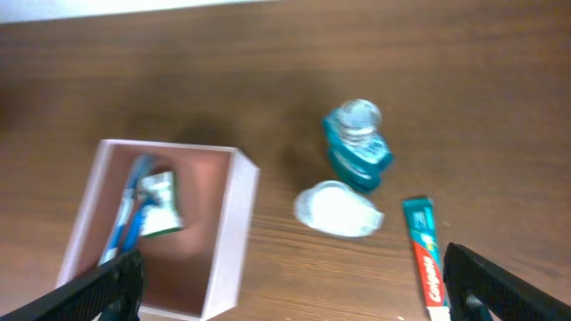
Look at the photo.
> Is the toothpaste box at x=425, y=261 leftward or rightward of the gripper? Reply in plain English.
The toothpaste box at x=425, y=261? right.
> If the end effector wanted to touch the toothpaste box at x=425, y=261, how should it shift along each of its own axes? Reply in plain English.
It's 6.4 inches right, 6.9 inches down and 7.3 inches forward in the gripper's frame.
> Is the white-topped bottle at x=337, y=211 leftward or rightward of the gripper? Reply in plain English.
The white-topped bottle at x=337, y=211? right.
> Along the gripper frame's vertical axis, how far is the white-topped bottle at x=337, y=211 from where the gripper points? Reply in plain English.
The gripper should go 2.4 inches down.
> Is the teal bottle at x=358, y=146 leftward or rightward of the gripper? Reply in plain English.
The teal bottle at x=358, y=146? right.
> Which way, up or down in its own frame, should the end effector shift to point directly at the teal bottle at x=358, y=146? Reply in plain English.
To aim directly at the teal bottle at x=358, y=146, the end effector must shift, in its own frame, down.
